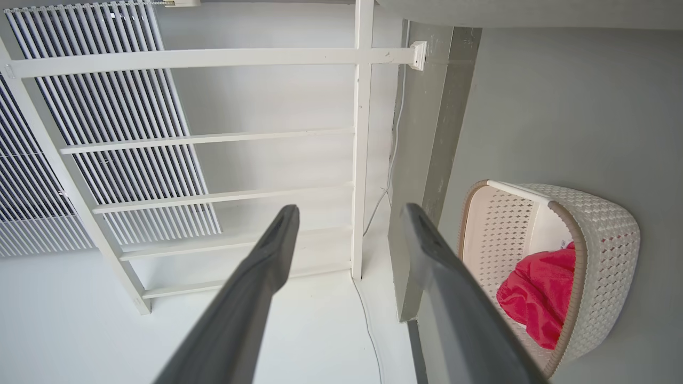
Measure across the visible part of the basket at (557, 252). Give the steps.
Real span ≈ 23.1 cm
Edge pixels: (507, 183), (611, 327)
Span in pixels = √((611 - 507)² + (327 - 183)²) = 178 px
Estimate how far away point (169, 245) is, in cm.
104.3
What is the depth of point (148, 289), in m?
1.043
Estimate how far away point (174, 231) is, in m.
0.999
